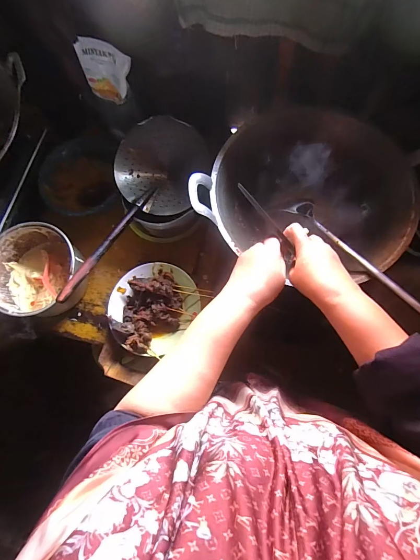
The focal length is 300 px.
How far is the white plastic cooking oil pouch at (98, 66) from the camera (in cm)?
63.6
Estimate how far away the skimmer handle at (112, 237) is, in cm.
63.6
